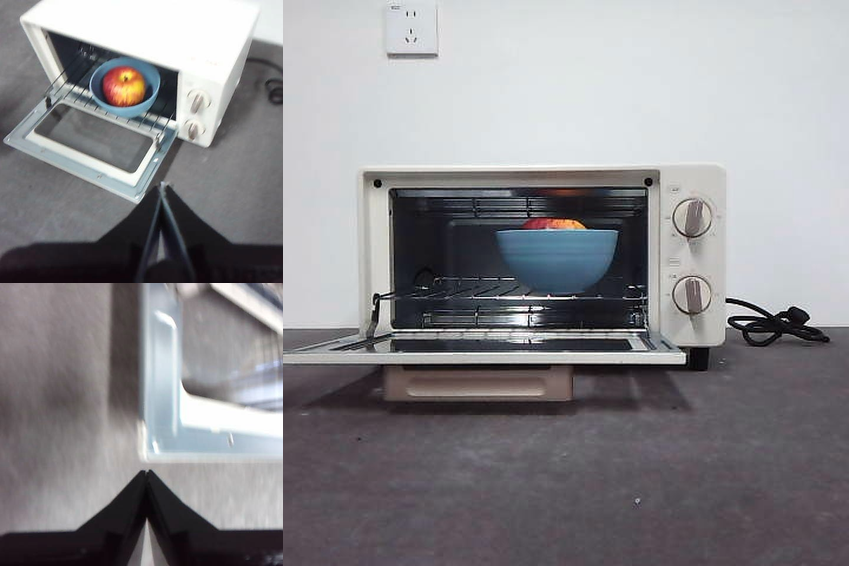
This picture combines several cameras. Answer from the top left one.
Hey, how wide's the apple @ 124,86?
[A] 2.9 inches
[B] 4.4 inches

A

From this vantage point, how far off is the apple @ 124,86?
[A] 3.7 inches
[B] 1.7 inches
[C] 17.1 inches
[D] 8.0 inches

C

